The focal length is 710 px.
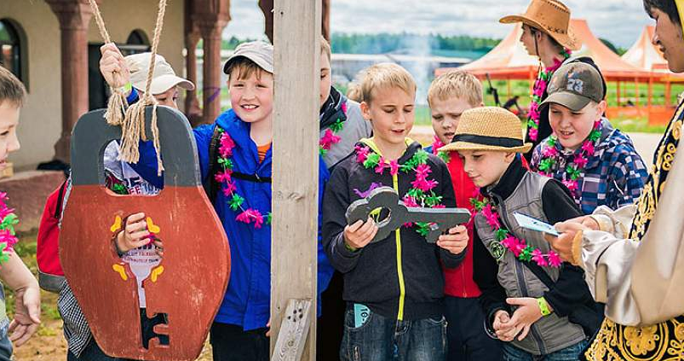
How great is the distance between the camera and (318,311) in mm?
2669

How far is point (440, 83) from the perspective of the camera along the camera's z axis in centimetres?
315

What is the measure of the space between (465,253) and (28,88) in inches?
363

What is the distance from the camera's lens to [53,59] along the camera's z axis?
10.6 metres

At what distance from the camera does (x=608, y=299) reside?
5.51 ft

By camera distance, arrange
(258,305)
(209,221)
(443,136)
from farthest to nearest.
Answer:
(443,136) > (258,305) > (209,221)

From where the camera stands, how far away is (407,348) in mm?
2566

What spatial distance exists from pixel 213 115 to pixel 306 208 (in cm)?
1017

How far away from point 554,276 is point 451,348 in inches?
22.8

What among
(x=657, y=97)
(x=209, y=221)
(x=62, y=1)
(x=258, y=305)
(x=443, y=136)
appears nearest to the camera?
(x=209, y=221)

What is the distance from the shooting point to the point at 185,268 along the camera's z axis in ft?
6.80

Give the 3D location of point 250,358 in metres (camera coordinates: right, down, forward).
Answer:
(-0.33, 0.64, 2.58)

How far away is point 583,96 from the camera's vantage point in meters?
2.79

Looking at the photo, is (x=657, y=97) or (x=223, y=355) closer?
(x=223, y=355)

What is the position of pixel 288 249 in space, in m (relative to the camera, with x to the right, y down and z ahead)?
(-0.16, 0.21, 2.14)

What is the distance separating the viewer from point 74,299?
7.83 ft

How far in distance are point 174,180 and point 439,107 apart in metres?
1.44

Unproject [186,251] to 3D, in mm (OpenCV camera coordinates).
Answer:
(-450, 205, 2065)

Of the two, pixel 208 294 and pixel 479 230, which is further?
pixel 479 230

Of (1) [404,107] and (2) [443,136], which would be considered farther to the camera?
(2) [443,136]

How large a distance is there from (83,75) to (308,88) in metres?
6.95

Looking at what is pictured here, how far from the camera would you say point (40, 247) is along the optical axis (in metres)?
2.44

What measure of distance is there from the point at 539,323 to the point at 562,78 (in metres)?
1.03
